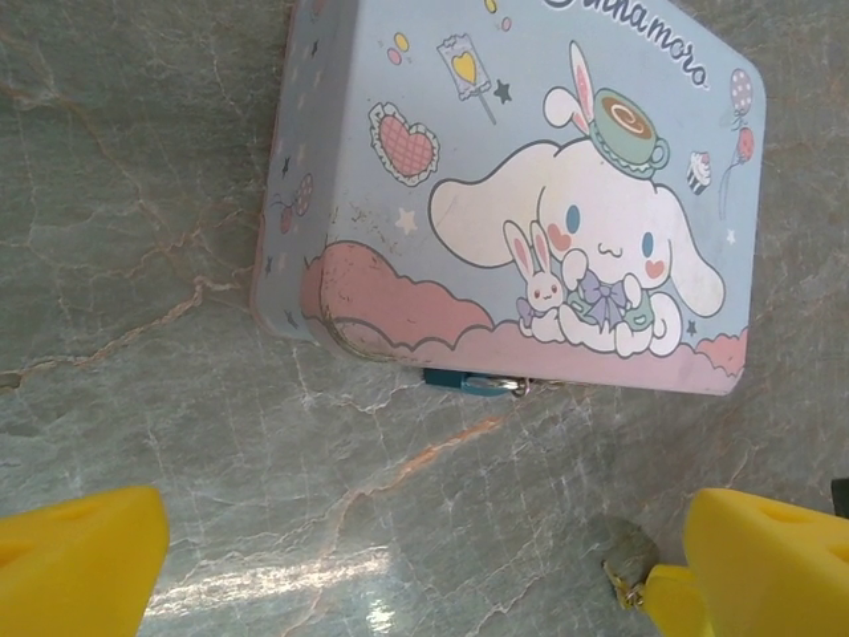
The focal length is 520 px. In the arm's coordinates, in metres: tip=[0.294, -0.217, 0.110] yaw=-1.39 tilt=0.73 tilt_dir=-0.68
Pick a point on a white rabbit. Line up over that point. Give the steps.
White rabbit: at (537, 308)
Going straight down, the gripper lands at: (262, 422)
Offset right in the picture ≈ 0.054 m
Offset up in the picture ≈ 0.037 m
Picture right, in the arm's axes = (cos(yaw), sin(yaw)) = (cos(-1.39), sin(-1.39)) = (0.180, -0.984)
Picture up, in the arm's axes = (-sin(yaw), cos(yaw)) = (0.984, 0.180)
Move = offset right × picture right + offset up × picture up = 0.054 × (0.180, -0.984) + 0.037 × (0.984, 0.180) = (0.046, -0.046) m
New position = tip + move = (0.294, -0.217) + (0.046, -0.046) = (0.340, -0.263) m
Distance to move = √(0.046² + (-0.046)²) = 0.065 m
Lined up to begin with (within 0.02 m)? 0.065 ≥ 0.02, so no
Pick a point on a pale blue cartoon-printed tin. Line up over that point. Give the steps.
Pale blue cartoon-printed tin: at (514, 182)
Going straight down, the gripper lands at: (262, 422)
Offset right in the picture ≈ 0.044 m
Offset up in the picture ≈ 0.070 m
Picture right, in the arm's axes = (cos(yaw), sin(yaw)) = (cos(-1.39), sin(-1.39)) = (0.180, -0.984)
Picture up, in the arm's axes = (-sin(yaw), cos(yaw)) = (0.984, 0.180)
Move = offset right × picture right + offset up × picture up = 0.044 × (0.180, -0.984) + 0.070 × (0.984, 0.180) = (0.077, -0.031) m
New position = tip + move = (0.294, -0.217) + (0.077, -0.031) = (0.371, -0.248) m
Distance to move = √(0.077² + (-0.031)²) = 0.083 m
Lined up to begin with (within 0.02 m)? 0.083 ≥ 0.02, so no
